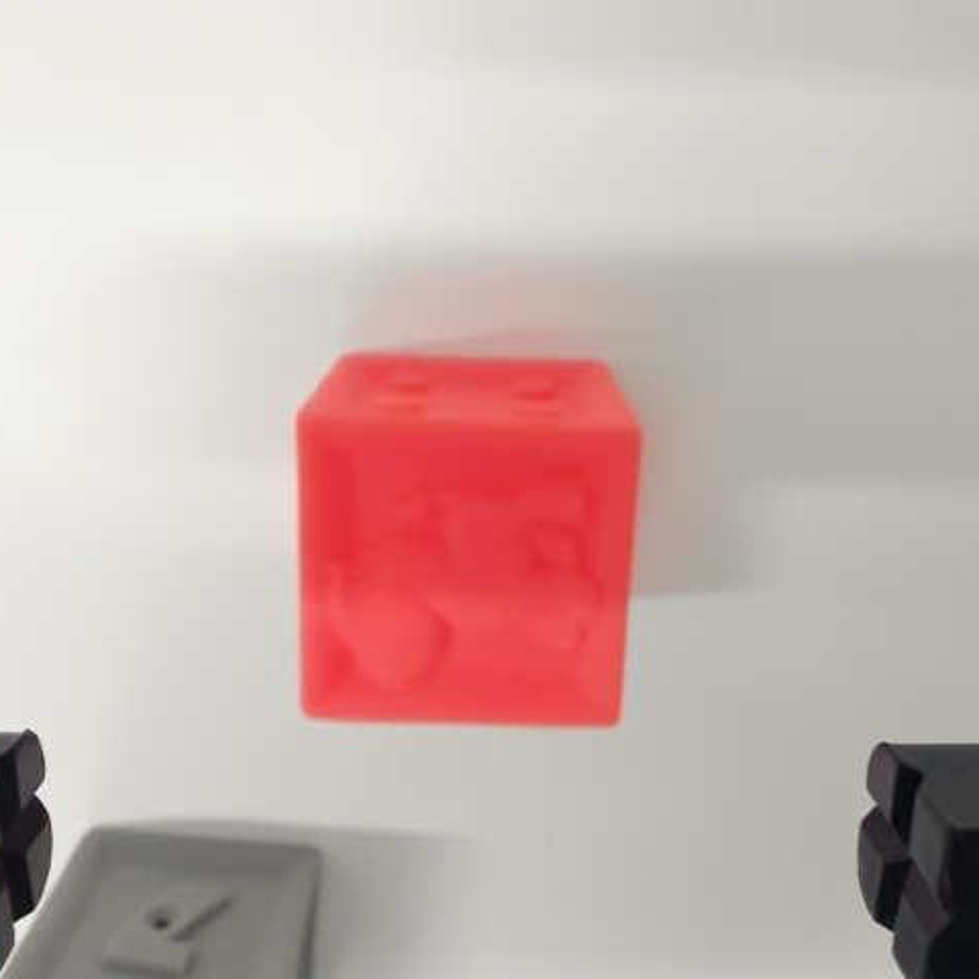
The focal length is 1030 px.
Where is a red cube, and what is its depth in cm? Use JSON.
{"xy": [472, 484], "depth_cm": 16.5}
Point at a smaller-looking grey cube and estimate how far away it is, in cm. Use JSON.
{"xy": [145, 906], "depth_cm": 22.1}
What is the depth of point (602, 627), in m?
0.171
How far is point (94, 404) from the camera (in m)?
0.213
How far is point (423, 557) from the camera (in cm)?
16.8
